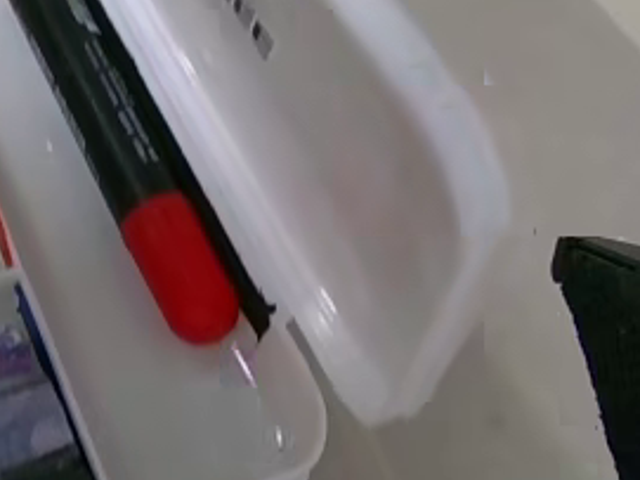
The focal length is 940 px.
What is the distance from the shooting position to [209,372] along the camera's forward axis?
21.5 centimetres

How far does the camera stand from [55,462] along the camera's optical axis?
0.184 m

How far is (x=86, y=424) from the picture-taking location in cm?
20.2

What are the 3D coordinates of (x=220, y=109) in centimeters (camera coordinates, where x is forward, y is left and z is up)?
(23.2, 2.5, 3.3)

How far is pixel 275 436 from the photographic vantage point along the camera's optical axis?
8.19 inches

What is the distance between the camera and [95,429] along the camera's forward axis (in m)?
0.201

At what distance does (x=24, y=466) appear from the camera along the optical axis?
182mm

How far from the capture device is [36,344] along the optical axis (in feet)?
0.646

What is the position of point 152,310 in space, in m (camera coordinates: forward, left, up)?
(0.223, 0.041, -0.017)

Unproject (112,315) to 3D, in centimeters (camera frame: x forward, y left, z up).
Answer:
(21.9, 5.0, -1.8)

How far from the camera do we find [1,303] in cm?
20.0

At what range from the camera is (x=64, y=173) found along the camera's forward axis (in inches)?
9.47
